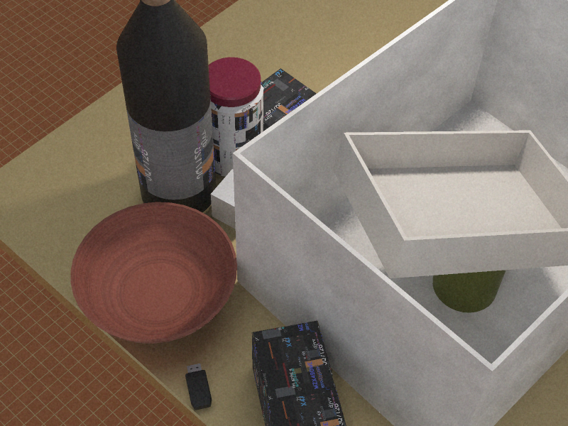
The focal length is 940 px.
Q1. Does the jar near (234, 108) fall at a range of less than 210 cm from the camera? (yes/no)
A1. Yes.

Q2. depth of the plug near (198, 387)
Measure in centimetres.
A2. Roughly 94.6 cm.

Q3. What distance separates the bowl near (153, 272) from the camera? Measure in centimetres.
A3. Roughly 103.1 cm.

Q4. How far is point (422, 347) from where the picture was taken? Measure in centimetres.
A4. Roughly 79.3 cm.

